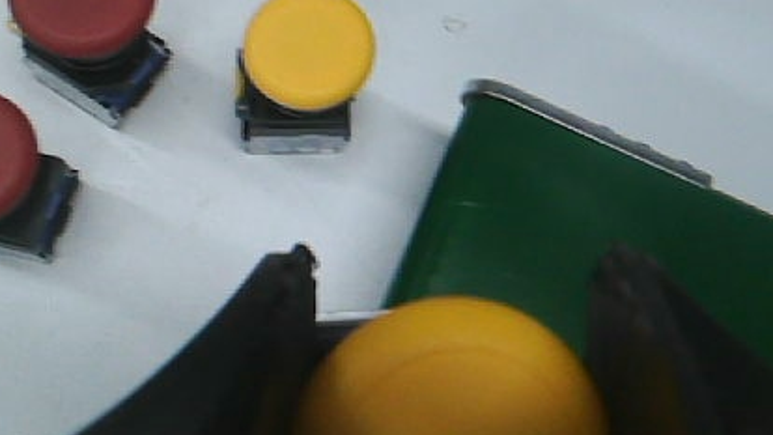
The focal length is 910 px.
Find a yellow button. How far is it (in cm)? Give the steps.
Position in the image: (309, 40)
Endpoints: (243, 49), (374, 49)
Apparent span = 374 - 243 = 131 px
Actual span ≈ 3.7 cm
Distance = focal length × actual span / apparent span = 910 × 3.7 / 131 = 25.7 cm
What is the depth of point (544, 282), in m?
0.264
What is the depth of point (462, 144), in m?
0.276
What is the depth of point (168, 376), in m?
0.087
